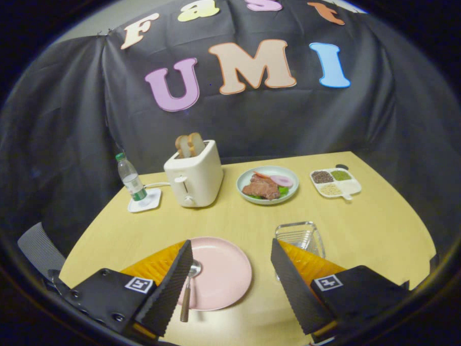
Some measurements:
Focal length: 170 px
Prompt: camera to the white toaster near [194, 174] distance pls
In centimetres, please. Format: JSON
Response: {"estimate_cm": 43.5}

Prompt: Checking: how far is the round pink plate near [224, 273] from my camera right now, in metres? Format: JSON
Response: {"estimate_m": 0.278}

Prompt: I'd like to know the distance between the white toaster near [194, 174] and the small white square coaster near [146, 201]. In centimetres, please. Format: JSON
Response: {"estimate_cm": 27.9}

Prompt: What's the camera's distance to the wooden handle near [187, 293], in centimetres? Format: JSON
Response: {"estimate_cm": 23.7}

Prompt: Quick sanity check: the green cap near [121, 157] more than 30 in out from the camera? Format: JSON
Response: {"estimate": false}

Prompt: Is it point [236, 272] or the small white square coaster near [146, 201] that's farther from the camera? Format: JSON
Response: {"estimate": "small white square coaster near [146, 201]"}

